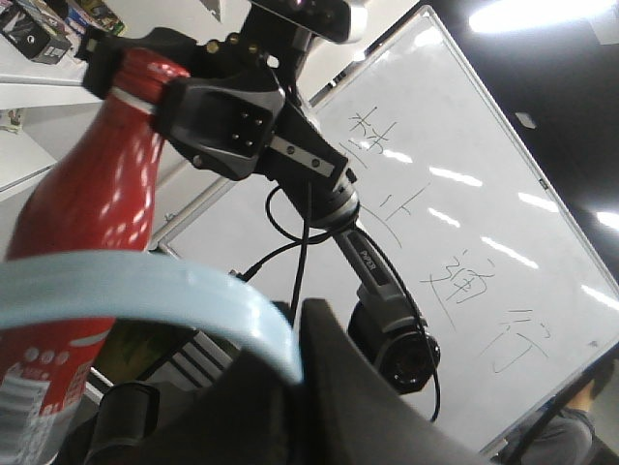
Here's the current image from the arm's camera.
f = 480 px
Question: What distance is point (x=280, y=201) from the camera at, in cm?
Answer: 120.4

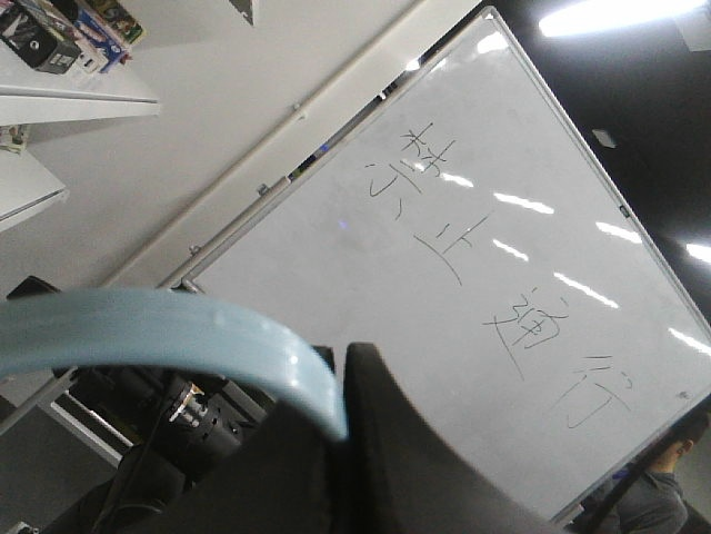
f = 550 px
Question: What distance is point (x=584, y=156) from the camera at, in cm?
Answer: 125.6

